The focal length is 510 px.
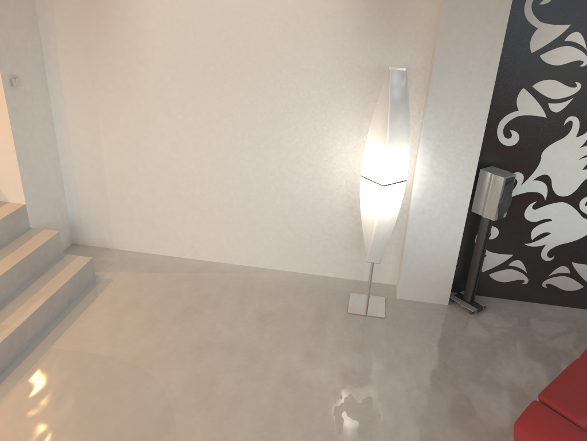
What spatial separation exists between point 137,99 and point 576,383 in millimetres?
3406

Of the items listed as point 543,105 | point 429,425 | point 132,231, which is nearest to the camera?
point 429,425

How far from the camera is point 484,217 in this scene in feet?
12.1

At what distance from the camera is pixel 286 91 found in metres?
3.71

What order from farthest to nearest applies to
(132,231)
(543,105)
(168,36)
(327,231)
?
(132,231)
(327,231)
(168,36)
(543,105)

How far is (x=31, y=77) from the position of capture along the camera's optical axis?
12.5 feet

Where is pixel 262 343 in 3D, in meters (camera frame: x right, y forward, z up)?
(-0.21, 3.48, -0.84)

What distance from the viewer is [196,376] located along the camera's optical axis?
316 centimetres

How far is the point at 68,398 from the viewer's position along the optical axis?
295cm

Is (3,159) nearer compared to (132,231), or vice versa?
(3,159)

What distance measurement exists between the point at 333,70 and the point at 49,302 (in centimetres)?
255

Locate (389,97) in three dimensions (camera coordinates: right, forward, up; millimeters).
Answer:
(600, 3176, 768)

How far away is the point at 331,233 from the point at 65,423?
2292mm

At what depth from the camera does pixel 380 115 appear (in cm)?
327

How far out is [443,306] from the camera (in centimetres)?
398

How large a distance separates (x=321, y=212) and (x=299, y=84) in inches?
39.8

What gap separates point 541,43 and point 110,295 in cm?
352

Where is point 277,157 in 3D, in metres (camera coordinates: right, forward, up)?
(-0.12, 3.94, 0.49)

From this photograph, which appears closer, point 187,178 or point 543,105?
point 543,105

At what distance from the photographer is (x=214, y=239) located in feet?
14.2

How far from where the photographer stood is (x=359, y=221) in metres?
4.05

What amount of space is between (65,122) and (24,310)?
5.22ft
